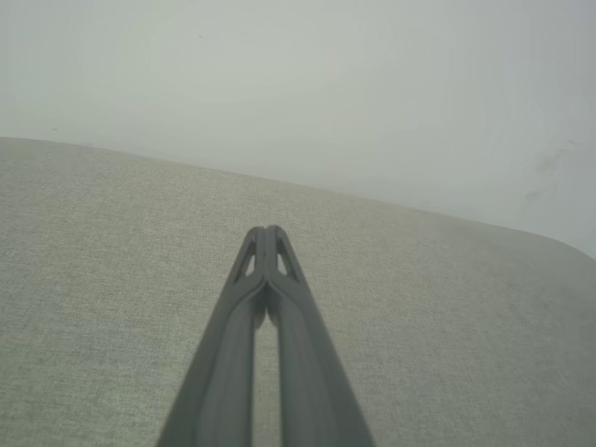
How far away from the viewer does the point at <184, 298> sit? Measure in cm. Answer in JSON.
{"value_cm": 23.2}
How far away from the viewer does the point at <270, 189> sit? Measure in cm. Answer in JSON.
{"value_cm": 43.7}
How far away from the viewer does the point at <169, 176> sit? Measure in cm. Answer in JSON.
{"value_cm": 39.8}
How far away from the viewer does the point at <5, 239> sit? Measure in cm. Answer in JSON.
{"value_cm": 22.7}
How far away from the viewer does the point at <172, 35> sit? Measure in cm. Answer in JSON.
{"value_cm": 51.1}
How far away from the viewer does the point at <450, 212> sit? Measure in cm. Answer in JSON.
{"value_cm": 80.1}
